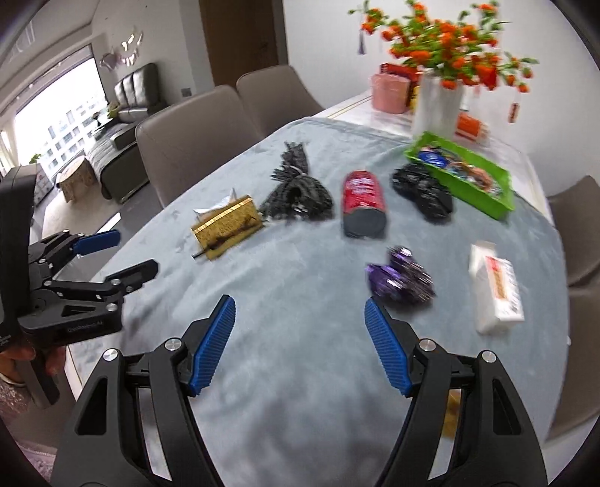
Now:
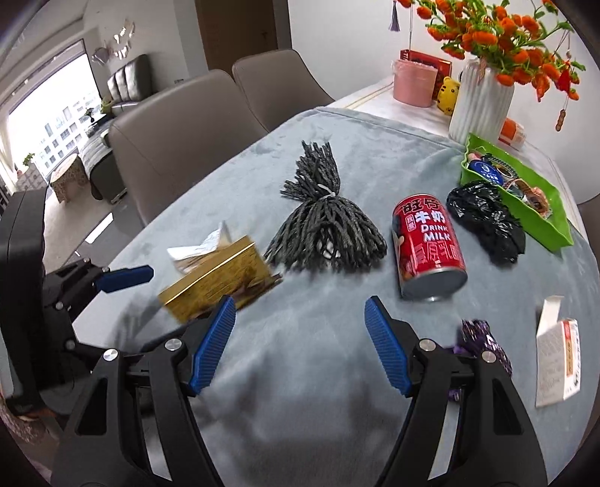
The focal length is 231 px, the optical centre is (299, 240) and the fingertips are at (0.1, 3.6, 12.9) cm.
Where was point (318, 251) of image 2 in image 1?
[292, 208]
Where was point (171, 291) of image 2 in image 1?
[199, 225]
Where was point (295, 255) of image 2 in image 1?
[277, 211]
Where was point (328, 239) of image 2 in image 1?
[299, 202]
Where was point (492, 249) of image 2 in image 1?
[424, 209]
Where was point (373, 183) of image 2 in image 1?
[336, 169]
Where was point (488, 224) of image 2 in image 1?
[417, 191]
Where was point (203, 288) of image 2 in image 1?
[219, 223]
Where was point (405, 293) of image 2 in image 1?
[348, 231]
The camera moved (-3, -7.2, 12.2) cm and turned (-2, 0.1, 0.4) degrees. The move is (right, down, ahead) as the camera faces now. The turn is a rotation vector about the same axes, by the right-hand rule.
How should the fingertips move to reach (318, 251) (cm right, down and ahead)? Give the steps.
Same point in image 1: (292, 208)
Lens distortion: small
Corrected for the turn = (292, 208) rotated by (2, -0.1, -0.4) degrees = (291, 200)
Disparity in y = 200 - 251 = -51 px
Pixels from centre = 200 - 240 = -40 px
Depth = (focal length * move down - pixels from centre * move ahead) / disparity = (231 * (-7.2) - (-40) * 12.2) / (-51) = (-1663.2 - (-488)) / (-51) = -1175.2 / (-51) = 23.0 cm
Right of the camera = (x - centre x) * depth / focal length = (318 - 299) * 23.0 / 231 = 1.9 cm
Down from the camera = (y - centre y) * depth / focal length = (251 - 240) * 23.0 / 231 = 1.1 cm
Offset = (right, down, depth) - fingertips = (1.9, 1.1, 23.0) - (0.1, 3.6, 12.9) = (1.8, -2.5, 10.1) cm
Between the fingers? no
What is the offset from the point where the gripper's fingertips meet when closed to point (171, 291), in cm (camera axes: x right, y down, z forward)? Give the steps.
Same point in image 1: (199, 225)
Lens distortion: too large to triangulate
Depth by eye: about 16.7 cm
Right of the camera: about -10.7 cm
Down from the camera: about 4.2 cm
Offset = (right, down, depth) - fingertips = (-10.7, 4.2, 16.7) - (0.1, 3.6, 12.9) = (-10.8, 0.6, 3.8) cm
Between the fingers? no
